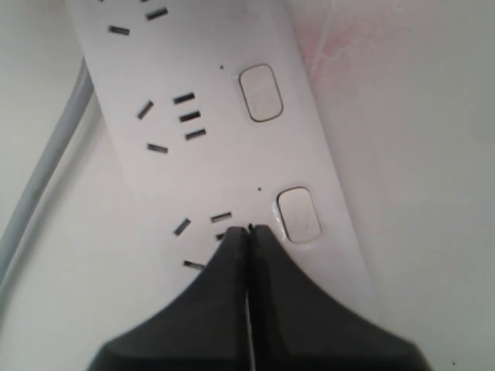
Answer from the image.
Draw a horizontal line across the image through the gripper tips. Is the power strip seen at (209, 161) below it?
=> No.
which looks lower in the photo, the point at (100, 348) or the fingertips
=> The point at (100, 348).
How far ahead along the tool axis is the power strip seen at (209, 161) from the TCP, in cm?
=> 1.1 cm.
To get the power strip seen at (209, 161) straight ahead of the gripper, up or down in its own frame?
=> Up.
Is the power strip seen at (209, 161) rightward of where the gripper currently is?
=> No
